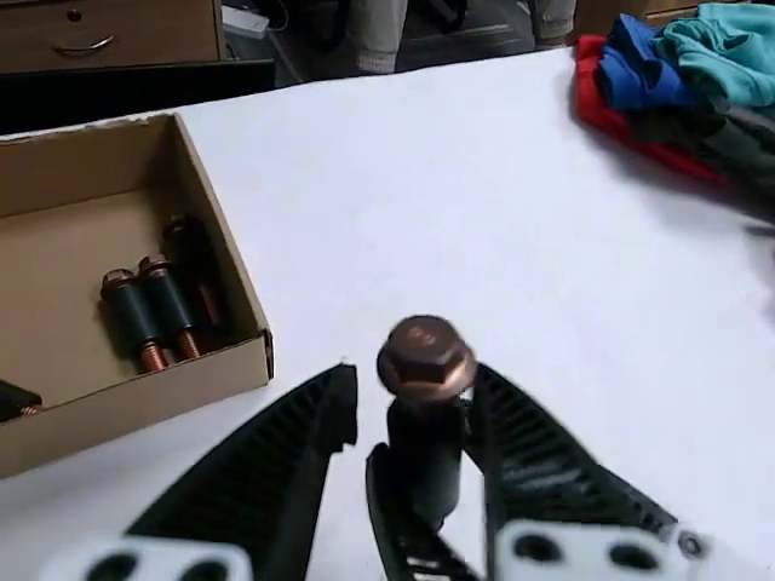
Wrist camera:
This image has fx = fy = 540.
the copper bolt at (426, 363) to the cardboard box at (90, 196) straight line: 11.5 inches.
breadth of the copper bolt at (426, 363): 0.7 inches.
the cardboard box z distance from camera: 12.9 inches.
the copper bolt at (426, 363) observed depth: 4.4 inches.
